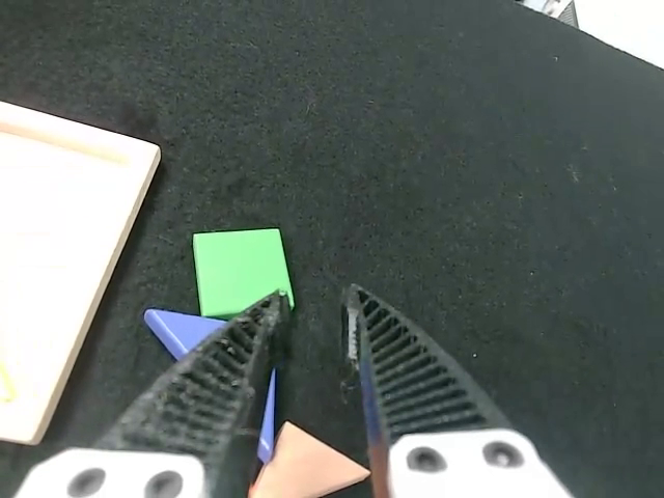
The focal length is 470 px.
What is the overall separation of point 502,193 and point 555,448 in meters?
0.127

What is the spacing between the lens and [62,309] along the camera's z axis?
0.164m

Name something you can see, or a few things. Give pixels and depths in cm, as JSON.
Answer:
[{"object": "green square", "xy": [241, 271], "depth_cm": 18.3}]

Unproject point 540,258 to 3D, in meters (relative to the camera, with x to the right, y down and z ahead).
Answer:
(0.108, 0.008, 0.239)

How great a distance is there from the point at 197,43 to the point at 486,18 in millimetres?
211

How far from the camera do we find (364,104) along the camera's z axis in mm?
261

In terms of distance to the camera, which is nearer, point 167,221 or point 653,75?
point 167,221

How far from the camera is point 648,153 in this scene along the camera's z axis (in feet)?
1.027

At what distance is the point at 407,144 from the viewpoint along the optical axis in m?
0.254

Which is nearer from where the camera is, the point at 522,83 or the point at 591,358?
the point at 591,358

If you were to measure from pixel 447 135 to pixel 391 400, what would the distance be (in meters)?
0.204

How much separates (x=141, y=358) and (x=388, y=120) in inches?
6.84

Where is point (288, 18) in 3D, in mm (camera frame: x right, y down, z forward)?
(-22, -133, 280)

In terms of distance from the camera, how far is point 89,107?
212 mm

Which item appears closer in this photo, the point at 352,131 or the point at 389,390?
the point at 389,390

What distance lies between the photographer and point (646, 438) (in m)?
0.205

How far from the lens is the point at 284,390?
0.568ft

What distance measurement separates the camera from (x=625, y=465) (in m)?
0.196
